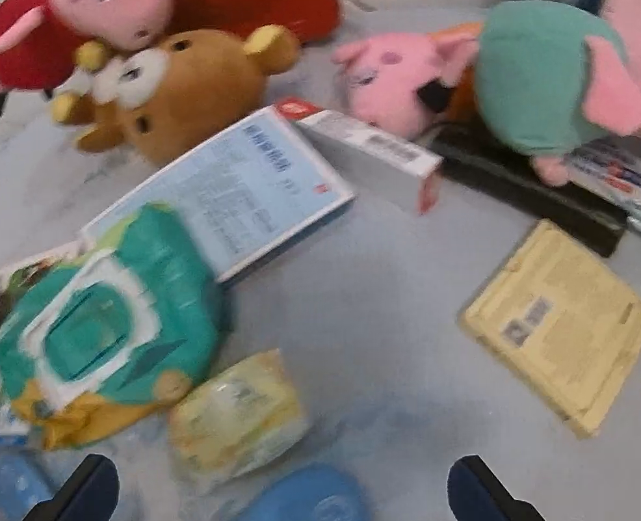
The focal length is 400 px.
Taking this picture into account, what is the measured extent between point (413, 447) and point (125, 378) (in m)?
0.162

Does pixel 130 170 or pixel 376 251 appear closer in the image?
pixel 376 251

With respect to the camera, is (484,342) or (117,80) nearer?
(484,342)

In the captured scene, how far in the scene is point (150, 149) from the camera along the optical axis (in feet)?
0.922

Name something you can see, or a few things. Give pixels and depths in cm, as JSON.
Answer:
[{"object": "blue-white box", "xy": [253, 190], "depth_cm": 26.0}, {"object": "teal wipes pack", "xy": [110, 320], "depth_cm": 20.0}, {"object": "yellow flat box", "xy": [559, 320], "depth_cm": 20.0}, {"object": "small yellow packet", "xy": [237, 417], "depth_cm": 18.3}]

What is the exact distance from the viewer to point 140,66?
24.4 centimetres

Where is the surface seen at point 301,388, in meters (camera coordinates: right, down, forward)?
(-0.010, 0.069, 0.211)

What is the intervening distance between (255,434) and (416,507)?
8.9 centimetres

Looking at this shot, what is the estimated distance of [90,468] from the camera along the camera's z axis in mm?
80

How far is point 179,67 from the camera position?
25.0 centimetres

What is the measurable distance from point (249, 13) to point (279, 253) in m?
0.271

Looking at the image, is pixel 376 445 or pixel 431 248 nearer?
pixel 376 445

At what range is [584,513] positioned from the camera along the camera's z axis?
146 mm

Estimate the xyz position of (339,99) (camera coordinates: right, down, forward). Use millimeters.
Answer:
(19, -145, 340)

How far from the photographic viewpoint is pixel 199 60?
0.255 meters

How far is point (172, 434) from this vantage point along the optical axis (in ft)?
0.614

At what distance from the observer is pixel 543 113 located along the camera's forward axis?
19.3 cm

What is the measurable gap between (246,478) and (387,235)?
6.74 inches
